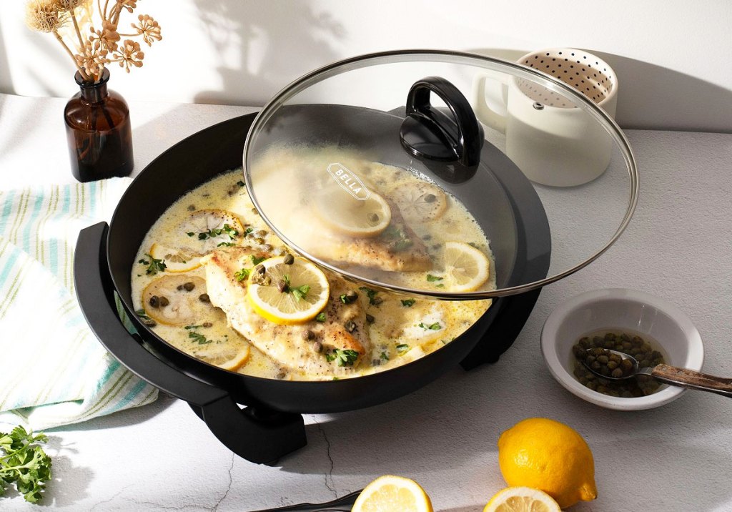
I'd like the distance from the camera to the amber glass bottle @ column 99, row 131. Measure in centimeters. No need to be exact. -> 114 cm.
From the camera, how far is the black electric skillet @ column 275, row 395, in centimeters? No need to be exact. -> 90 cm.
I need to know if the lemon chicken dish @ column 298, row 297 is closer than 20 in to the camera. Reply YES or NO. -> NO.
